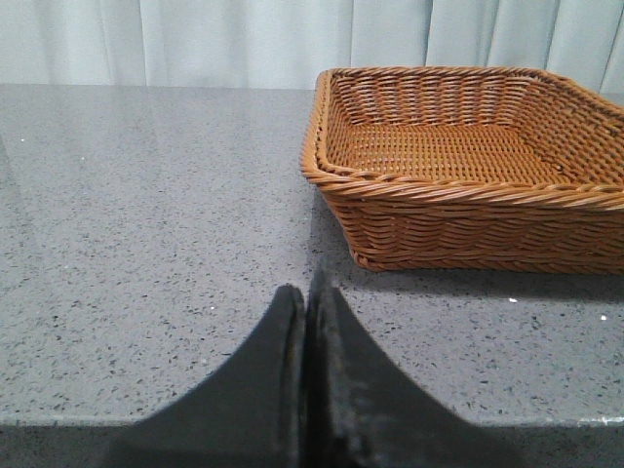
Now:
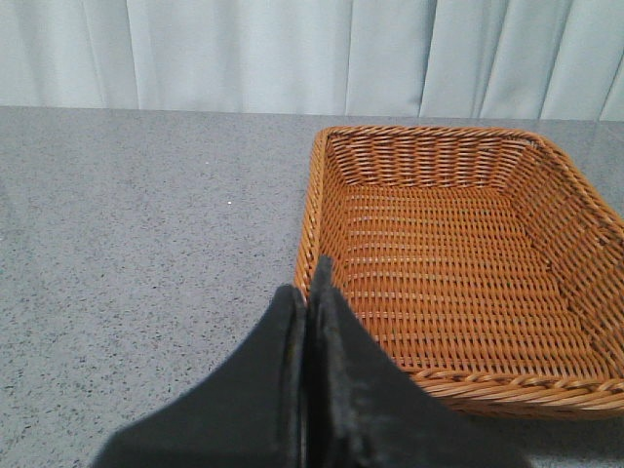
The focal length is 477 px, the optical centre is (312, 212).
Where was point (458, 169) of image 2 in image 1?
[464, 108]
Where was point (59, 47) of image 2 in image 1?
[72, 24]
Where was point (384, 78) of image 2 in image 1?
[387, 51]
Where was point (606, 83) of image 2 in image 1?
[604, 54]
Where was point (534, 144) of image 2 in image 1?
[538, 78]
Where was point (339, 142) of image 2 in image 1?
[345, 82]
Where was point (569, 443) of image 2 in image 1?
[596, 292]
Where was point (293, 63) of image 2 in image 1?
[298, 38]
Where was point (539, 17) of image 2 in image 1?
out of view
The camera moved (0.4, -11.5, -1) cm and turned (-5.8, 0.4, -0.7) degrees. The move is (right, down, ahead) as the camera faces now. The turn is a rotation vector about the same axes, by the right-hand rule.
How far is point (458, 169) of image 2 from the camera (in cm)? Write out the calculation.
In image 1: (464, 108)
Lens distortion: small
Without the rotation = (464, 108) rotated by (5.8, -0.4, 0.7) degrees = (466, 58)
Shift in y = 58 - 169 = -111 px
Pixels from centre = 58 - 212 = -154 px
Depth = (focal length × move down - pixels from centre × move ahead) / shift = (477 × (-11.5) - (-154) × (-1)) / (-111) = (-5485.5 - 154) / (-111) = -5639.5 / (-111) = 50.8 cm
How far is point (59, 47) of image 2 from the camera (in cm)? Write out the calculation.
In image 1: (72, 24)
Lens distortion: small
Without the rotation = (72, 24) rotated by (5.8, -0.4, 0.7) degrees = (59, -38)
Shift in y = -38 - 47 = -85 px
Pixels from centre = -38 - 212 = -250 px
Depth = (focal length × move down - pixels from centre × move ahead) / shift = (477 × (-11.5) - (-250) × (-1)) / (-85) = (-5485.5 - 250) / (-85) = -5735.5 / (-85) = 67.5 cm
